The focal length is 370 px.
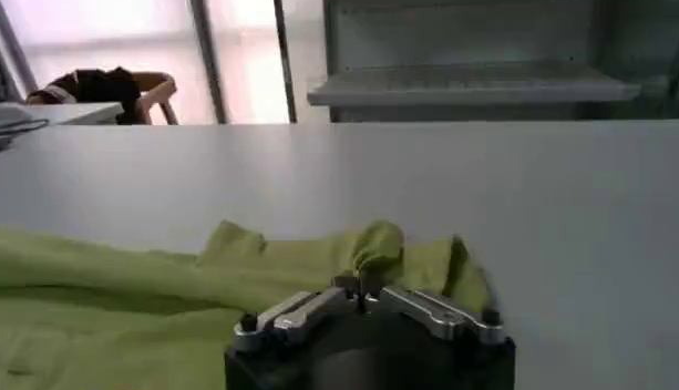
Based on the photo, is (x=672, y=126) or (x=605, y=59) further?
(x=605, y=59)

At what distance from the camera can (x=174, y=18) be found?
5.962 feet

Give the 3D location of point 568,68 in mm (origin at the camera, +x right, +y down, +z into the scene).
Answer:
(748, -413, 1177)

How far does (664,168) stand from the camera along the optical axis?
35.5 cm

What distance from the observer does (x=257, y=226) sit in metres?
0.32

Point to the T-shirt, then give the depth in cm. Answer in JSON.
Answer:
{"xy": [123, 304], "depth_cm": 24.9}

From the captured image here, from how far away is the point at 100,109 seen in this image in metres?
0.88

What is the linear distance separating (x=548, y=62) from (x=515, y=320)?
1338mm

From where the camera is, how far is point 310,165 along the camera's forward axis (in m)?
0.44

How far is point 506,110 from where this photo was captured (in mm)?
1341

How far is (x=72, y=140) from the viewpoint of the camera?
25.35 inches

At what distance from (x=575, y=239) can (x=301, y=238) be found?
0.21 m

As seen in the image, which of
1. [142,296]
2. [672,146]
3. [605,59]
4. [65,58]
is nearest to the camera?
[142,296]

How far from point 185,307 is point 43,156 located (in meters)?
0.50

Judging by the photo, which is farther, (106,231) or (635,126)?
(635,126)

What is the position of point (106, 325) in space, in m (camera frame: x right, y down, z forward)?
(-0.147, 0.082, 0.231)

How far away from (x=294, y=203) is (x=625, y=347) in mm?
267

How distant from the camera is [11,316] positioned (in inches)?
9.63
